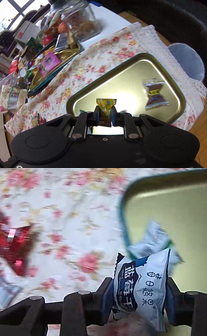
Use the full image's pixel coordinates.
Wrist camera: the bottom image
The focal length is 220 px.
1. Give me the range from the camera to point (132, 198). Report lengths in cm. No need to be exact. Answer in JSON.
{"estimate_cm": 27}
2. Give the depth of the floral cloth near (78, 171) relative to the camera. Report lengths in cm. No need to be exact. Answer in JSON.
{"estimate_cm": 29}
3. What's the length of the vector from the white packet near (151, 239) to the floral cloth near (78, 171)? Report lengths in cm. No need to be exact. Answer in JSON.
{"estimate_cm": 14}
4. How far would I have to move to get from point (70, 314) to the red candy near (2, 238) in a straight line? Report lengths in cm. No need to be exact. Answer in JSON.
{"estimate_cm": 19}
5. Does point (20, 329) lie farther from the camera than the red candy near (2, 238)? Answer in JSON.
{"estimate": false}
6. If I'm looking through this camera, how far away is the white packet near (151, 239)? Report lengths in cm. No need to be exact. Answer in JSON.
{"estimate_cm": 23}
